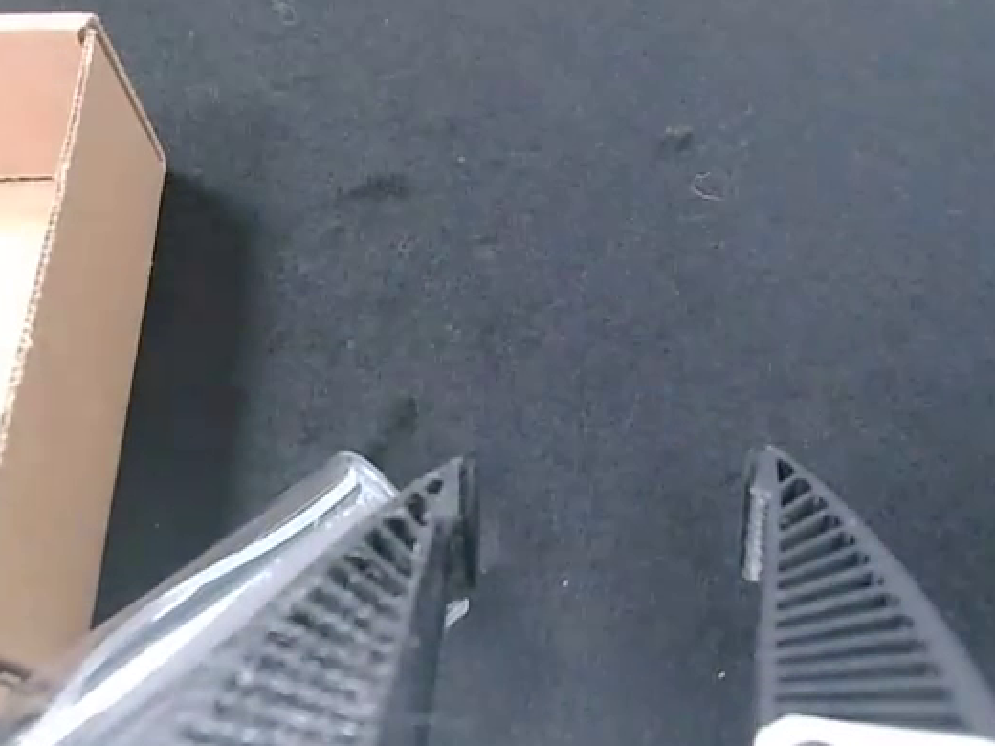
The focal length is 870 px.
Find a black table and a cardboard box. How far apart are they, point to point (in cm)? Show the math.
Black table: pixel (726, 215), depth ~ 24.5 cm
Cardboard box: pixel (46, 310), depth ~ 17.2 cm
Gap in the image plane ~ 15.2 cm
Depth gap = 24.5 - 17.2 = 7.3 cm
Straight-line distance = sqrt(gap in the image plane**2 + depth gap**2) = sqrt(15.2**2 + 7.3**2) = 16.9 cm
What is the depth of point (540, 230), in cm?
24.2
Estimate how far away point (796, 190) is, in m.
0.25
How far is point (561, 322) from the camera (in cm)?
22.7
